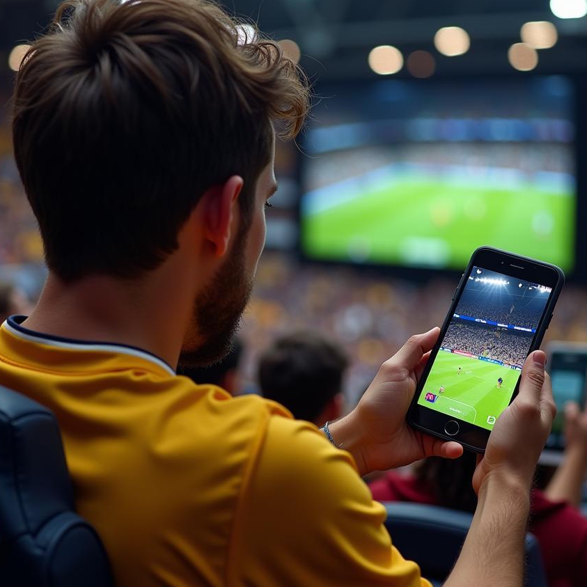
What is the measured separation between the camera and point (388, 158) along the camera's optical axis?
13134mm

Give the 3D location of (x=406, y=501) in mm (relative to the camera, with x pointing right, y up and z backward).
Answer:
(295, -542, -1992)

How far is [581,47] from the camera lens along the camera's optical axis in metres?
11.6

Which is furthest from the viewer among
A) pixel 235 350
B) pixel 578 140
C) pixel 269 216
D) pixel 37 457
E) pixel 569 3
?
pixel 269 216

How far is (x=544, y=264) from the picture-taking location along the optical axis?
148cm

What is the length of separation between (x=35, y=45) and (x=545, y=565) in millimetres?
1755

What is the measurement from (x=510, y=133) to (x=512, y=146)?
0.23 metres

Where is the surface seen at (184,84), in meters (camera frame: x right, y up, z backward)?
(-0.13, 0.25, -0.90)

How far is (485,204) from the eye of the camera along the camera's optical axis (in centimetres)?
1259

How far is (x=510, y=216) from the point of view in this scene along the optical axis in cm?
1213

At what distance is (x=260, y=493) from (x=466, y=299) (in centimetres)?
83

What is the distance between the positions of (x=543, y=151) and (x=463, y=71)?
1950mm

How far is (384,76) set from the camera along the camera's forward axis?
12.5m

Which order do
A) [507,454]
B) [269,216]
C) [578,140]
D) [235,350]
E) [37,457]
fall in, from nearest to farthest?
[37,457] → [507,454] → [235,350] → [578,140] → [269,216]

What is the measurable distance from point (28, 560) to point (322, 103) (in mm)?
12216

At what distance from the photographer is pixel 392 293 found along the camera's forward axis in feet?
46.0

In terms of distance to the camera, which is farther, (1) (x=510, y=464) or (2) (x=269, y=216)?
(2) (x=269, y=216)

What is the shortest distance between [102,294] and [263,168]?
270mm

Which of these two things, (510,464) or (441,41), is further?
(441,41)

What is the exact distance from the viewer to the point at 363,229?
13326 millimetres

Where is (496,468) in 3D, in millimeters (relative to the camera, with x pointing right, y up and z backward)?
(294, -254, -1109)

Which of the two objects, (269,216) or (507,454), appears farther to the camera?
(269,216)

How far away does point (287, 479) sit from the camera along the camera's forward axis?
0.79m
